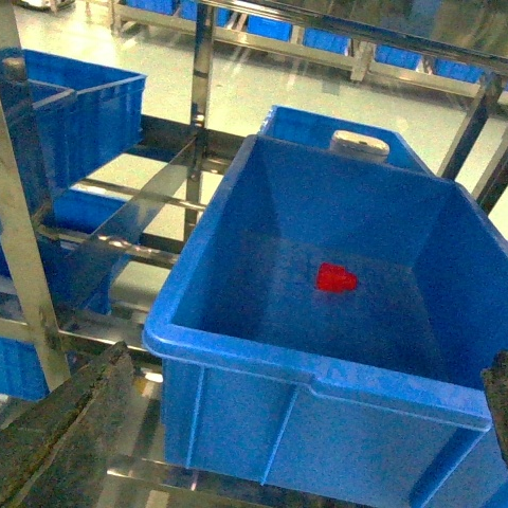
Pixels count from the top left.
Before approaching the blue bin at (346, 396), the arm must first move 37 mm to the right and 137 mm down.
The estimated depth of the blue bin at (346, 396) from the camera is 266 mm.
